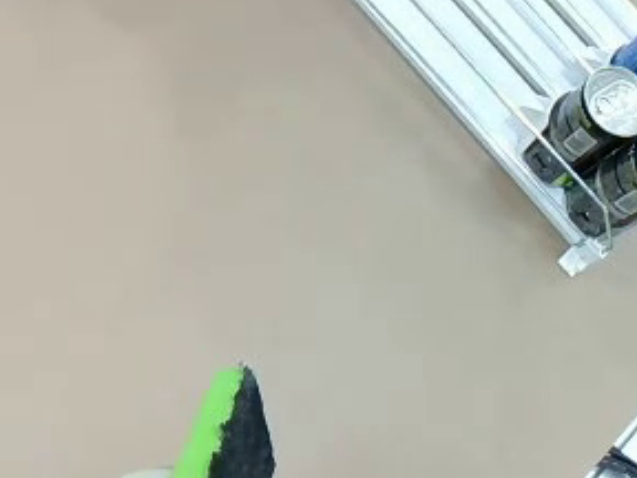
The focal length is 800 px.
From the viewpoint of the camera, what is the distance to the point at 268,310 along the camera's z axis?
0.56 m

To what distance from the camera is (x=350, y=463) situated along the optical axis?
0.54 metres

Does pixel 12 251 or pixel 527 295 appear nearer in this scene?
pixel 12 251

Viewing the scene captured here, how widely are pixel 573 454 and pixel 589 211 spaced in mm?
186

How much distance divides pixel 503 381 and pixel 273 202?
0.21m

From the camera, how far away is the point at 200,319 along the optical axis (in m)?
0.55

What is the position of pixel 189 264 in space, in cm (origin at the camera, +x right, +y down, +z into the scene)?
(-9.1, 1.9, 55.8)

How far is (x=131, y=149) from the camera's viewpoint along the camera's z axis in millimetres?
569

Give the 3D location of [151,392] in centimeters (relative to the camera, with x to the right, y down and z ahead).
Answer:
(-11.4, 10.5, 53.4)

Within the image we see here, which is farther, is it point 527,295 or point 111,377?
point 527,295

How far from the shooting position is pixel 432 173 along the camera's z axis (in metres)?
0.60

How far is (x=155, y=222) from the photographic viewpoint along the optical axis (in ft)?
1.84

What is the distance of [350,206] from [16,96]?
0.861ft

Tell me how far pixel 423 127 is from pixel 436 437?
23.5cm

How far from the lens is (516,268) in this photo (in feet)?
1.96

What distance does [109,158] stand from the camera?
564 mm

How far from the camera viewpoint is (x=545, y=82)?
2.076 feet

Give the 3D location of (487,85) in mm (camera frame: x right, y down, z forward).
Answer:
(135, -122, 622)

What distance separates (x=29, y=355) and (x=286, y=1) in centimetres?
33.1

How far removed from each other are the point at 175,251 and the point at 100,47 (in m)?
0.17
